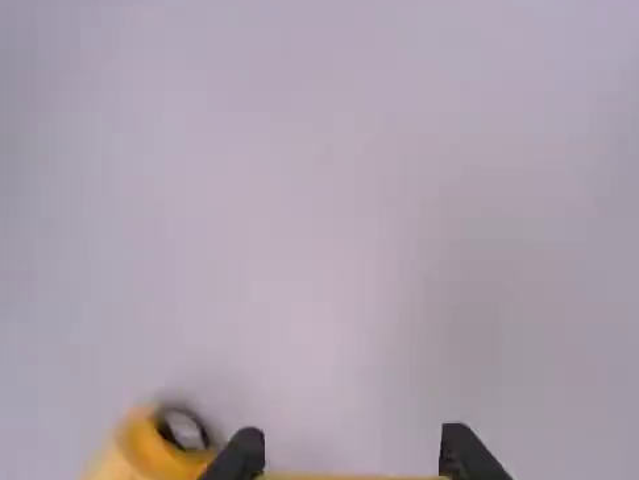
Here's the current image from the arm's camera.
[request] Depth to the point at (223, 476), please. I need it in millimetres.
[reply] 72 mm
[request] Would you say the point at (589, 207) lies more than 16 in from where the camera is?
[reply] nope
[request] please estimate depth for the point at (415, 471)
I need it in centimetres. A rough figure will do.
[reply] 22 cm
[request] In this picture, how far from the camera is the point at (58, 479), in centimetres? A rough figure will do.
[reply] 26 cm
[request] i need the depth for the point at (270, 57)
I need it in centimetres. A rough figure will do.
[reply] 26 cm
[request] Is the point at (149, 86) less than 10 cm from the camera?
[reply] nope
